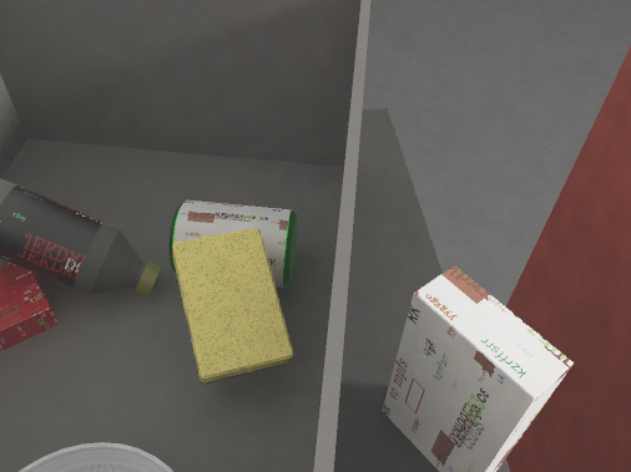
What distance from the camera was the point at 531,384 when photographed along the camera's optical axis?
33.4 centimetres

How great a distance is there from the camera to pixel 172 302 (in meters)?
0.56

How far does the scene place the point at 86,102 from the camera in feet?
2.20

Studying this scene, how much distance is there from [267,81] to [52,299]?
0.30m

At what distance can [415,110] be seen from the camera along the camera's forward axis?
213.4 centimetres

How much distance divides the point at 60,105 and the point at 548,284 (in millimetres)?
807

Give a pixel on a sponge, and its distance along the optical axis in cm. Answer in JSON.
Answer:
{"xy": [231, 304], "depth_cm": 47.1}

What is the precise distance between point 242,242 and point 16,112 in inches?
14.82

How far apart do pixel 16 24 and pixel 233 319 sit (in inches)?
15.43

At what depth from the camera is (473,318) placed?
0.36 meters

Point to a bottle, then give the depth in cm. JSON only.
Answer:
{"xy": [56, 242], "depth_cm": 50.8}

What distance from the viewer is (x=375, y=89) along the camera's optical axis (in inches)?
87.14

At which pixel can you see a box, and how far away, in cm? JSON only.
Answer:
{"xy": [468, 379], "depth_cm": 37.1}

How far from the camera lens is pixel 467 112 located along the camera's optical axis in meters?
2.13

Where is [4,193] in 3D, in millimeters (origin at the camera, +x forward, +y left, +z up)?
(505, 264, 36)

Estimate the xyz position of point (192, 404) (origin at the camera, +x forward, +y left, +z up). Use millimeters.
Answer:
(494, 103, -141)

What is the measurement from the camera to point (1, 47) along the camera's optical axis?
62.8 cm
